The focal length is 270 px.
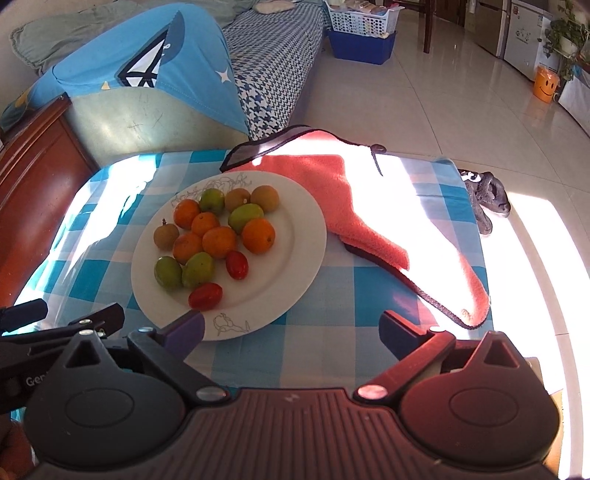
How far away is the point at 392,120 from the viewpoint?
95.1cm

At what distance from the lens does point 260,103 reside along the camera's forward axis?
0.422 m

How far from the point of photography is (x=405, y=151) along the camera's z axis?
83.3 centimetres

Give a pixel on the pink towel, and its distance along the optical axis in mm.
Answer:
[354,199], 255 mm

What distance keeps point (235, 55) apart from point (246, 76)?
0.196 meters

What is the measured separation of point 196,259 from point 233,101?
0.799 feet

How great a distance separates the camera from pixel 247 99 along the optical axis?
1.308 feet

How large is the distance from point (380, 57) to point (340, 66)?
25.8 centimetres

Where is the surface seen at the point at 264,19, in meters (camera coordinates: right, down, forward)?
(-0.117, -1.014, 0.904)

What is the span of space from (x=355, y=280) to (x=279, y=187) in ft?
0.433

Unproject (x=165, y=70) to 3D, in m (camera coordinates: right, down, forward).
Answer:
(-0.164, -0.233, 0.277)

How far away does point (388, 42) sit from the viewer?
1.208m

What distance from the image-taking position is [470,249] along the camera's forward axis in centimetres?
24.0

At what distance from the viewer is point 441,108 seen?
1.003 meters

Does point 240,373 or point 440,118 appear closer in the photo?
point 240,373

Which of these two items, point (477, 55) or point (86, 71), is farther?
point (477, 55)

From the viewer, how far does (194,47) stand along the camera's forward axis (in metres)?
0.259

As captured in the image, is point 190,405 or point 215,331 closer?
point 190,405
